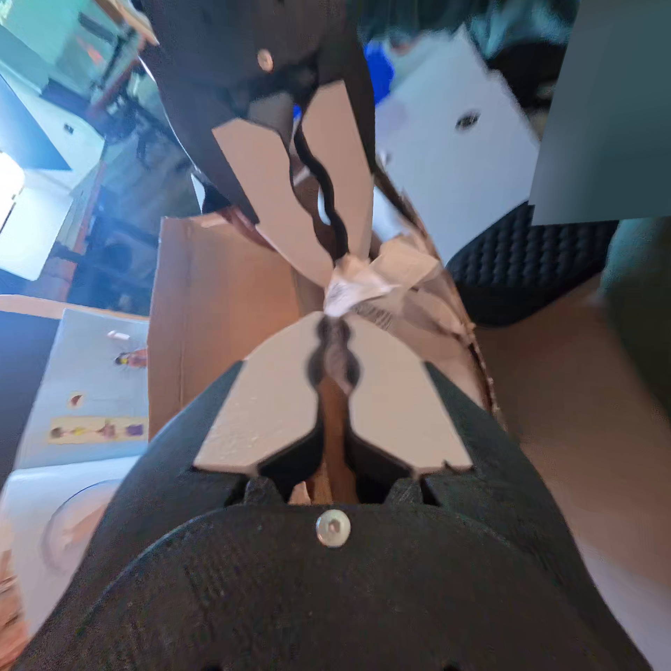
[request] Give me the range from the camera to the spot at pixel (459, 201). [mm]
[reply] 430 millimetres
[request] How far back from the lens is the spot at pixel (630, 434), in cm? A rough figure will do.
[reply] 27 centimetres
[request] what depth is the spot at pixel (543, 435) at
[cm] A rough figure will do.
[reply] 30 centimetres
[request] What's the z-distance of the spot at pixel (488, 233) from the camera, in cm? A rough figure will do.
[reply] 37 centimetres
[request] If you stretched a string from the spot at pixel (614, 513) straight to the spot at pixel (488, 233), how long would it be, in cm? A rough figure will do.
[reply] 33 centimetres
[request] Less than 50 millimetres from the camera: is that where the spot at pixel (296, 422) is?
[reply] no
